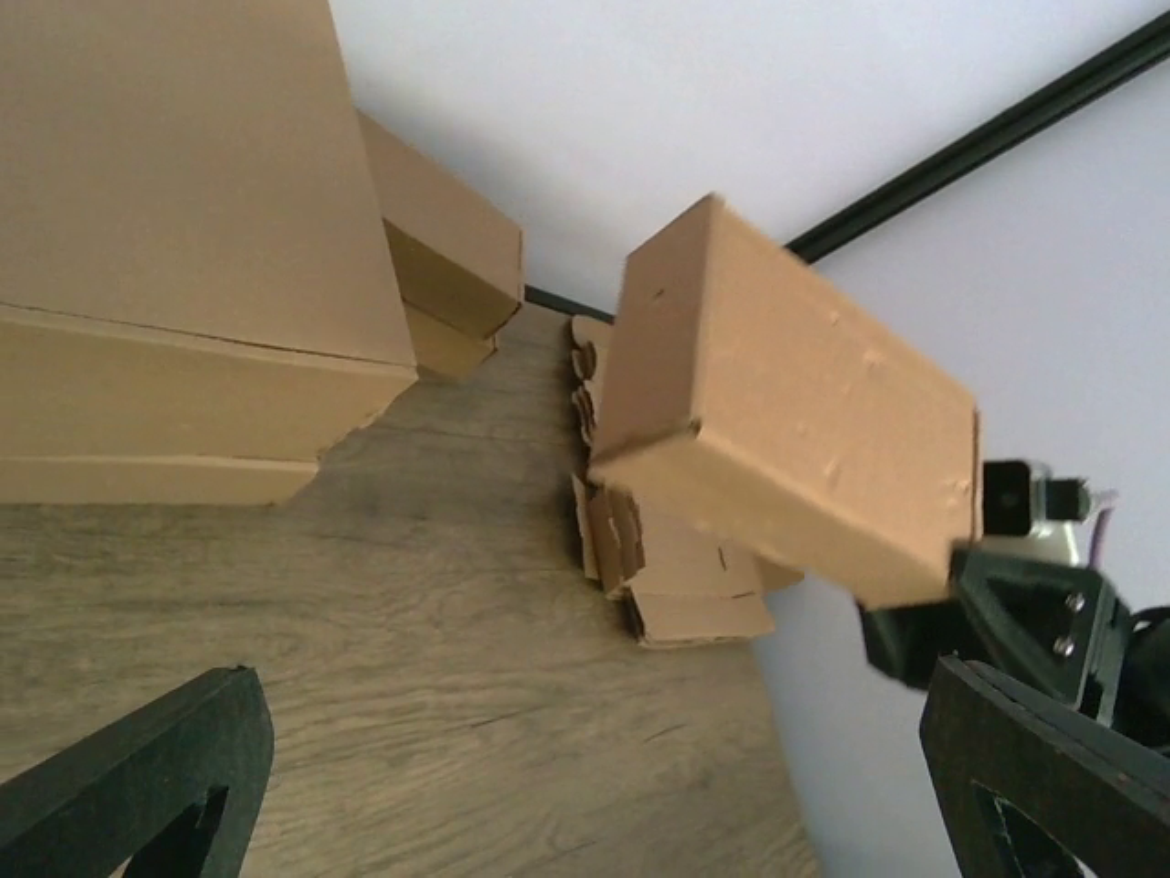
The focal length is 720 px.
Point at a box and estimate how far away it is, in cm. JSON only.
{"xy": [770, 416], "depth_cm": 24.1}
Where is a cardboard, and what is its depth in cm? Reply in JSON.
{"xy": [445, 352], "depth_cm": 60.4}
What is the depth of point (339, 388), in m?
0.330
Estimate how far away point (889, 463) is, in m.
0.281
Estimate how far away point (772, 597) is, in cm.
87.4
